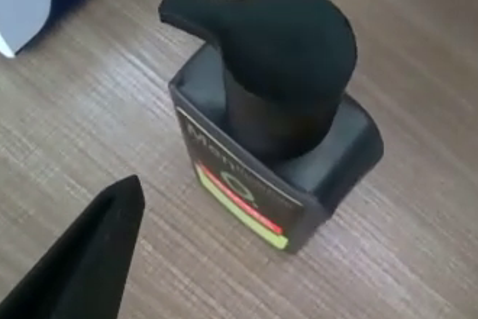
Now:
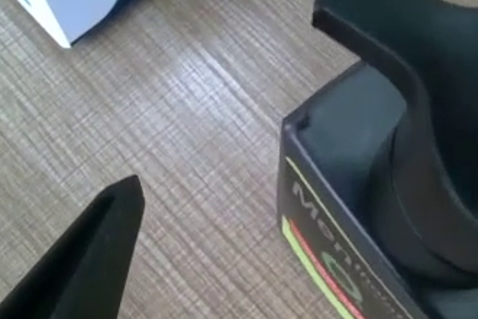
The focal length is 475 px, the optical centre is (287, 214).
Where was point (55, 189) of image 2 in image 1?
[16, 169]
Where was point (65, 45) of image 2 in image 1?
[10, 55]
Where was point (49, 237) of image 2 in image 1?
[17, 207]
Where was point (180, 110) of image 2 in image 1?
[110, 98]
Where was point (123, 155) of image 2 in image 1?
[69, 137]
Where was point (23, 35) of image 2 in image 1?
out of view
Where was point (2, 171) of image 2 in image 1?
out of view
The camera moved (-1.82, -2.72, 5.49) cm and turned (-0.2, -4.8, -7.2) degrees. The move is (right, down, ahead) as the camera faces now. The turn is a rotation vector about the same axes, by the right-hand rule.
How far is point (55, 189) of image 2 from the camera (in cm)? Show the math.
Match in image 1: (16, 169)
Lens distortion: small
With the camera's turn undone = (16, 169) rotated by (0.2, 4.8, 7.2) degrees = (74, 139)
Disparity in y = 139 - 189 = -50 px
Pixels from centre = 139 - 214 = -75 px
Depth = (focal length · move down - pixels from centre · move ahead) / disparity = (475 · (-2.72) - (-75) · 5.49) / (-50) = (-1292 - (-411.75)) / (-50) = -880.25 / (-50) = 17.6 cm
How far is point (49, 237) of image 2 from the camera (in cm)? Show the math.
Match in image 1: (17, 207)
Lens distortion: small
With the camera's turn undone = (17, 207) rotated by (0.2, 4.8, 7.2) degrees = (70, 176)
Disparity in y = 176 - 237 = -61 px
Pixels from centre = 176 - 214 = -38 px
Depth = (focal length · move down - pixels from centre · move ahead) / disparity = (475 · (-2.72) - (-38) · 5.49) / (-61) = (-1292 - (-208.62)) / (-61) = -1083.38 / (-61) = 17.8 cm
